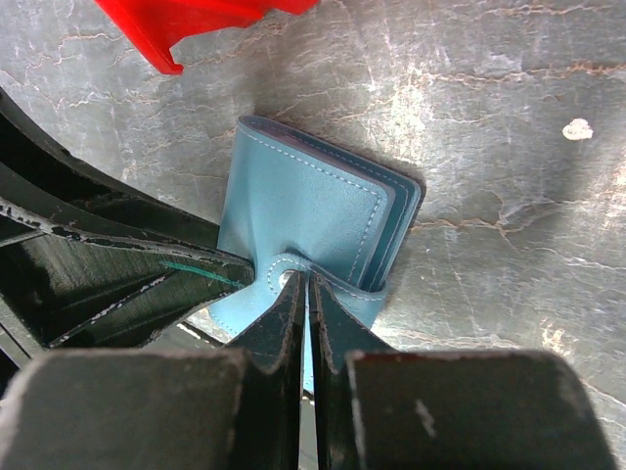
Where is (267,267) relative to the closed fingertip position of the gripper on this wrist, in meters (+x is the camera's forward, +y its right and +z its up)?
(0.017, -0.017, 0.004)

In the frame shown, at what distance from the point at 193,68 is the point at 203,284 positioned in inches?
4.00

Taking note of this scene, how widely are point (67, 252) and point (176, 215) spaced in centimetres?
5.2

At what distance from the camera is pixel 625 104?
0.340ft

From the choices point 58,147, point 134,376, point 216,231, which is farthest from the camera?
point 216,231

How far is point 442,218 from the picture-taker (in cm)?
13.9

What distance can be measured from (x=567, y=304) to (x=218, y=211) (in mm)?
156

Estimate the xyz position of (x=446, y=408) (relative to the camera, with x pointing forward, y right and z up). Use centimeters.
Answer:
(3.1, 1.1, -1.4)

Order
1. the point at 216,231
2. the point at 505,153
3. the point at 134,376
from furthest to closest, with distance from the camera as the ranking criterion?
the point at 216,231, the point at 505,153, the point at 134,376

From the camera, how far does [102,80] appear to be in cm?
21.8

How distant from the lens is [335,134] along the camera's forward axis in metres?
0.151

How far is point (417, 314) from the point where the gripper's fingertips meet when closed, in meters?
0.048

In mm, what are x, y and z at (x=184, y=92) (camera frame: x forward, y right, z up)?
(187, -62, 70)

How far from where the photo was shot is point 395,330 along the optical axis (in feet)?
0.537

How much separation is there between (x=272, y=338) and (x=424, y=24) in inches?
4.28

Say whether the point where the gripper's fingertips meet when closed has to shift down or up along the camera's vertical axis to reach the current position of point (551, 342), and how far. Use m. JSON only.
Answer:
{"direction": "down", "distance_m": 0.019}

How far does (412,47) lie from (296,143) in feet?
0.174

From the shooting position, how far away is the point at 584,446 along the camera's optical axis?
29 millimetres

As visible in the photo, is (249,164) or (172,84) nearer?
(249,164)

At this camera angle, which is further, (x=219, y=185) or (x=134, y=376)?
(x=219, y=185)

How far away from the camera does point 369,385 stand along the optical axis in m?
0.032

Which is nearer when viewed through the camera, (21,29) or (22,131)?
(22,131)

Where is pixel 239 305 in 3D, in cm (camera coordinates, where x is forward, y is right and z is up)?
(18.5, -3.5, -3.4)

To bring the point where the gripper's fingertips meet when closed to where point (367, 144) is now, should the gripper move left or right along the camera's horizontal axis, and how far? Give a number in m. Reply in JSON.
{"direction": "right", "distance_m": 0.023}

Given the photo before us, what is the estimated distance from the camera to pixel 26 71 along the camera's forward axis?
257 mm

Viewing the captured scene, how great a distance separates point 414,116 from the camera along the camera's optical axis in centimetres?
13.3

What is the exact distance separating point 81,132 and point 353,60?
0.636 ft
